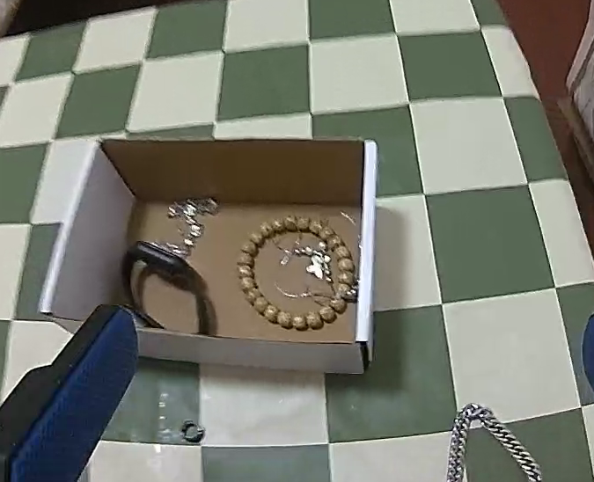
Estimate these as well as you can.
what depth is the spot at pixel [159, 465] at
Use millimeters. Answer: The estimated depth of the spot at pixel [159, 465] from the camera is 310mm.
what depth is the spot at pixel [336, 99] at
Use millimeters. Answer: The estimated depth of the spot at pixel [336, 99] from the camera is 415mm.
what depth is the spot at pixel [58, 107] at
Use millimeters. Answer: The estimated depth of the spot at pixel [58, 107] from the camera is 454mm.
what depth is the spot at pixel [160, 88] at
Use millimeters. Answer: The estimated depth of the spot at pixel [160, 88] from the camera is 447mm.
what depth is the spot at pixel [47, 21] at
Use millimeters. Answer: The estimated depth of the spot at pixel [47, 21] from the camera is 1230mm.
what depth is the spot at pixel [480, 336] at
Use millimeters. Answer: The estimated depth of the spot at pixel [480, 336] from the camera is 319mm.
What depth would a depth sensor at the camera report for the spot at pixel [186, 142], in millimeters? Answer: From where the picture was taken, the spot at pixel [186, 142] is about 326mm away.
